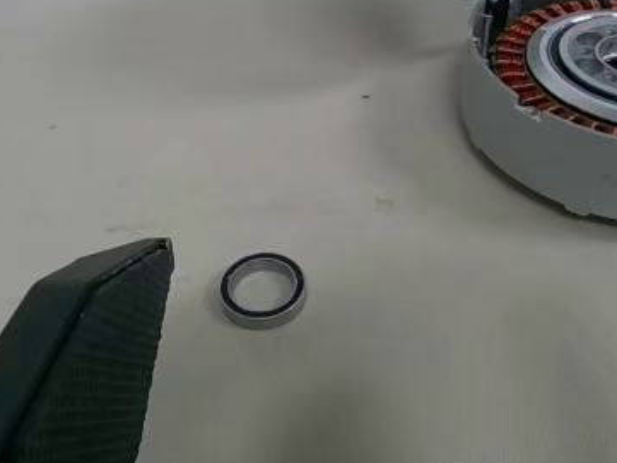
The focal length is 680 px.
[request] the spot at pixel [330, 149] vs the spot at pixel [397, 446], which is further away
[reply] That's the spot at pixel [330, 149].
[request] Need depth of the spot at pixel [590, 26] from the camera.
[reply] Roughly 18.5 cm.
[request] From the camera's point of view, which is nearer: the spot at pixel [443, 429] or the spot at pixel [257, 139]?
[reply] The spot at pixel [443, 429] is the nearer one.
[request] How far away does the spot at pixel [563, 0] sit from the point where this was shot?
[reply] Depth: 20.3 cm.
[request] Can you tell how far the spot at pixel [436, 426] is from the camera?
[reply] That's 13.0 cm.
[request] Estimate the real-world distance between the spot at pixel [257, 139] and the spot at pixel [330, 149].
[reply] Around 2.1 cm, point to point.
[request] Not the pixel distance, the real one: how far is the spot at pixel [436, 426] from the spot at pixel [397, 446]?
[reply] I get 0.9 cm.
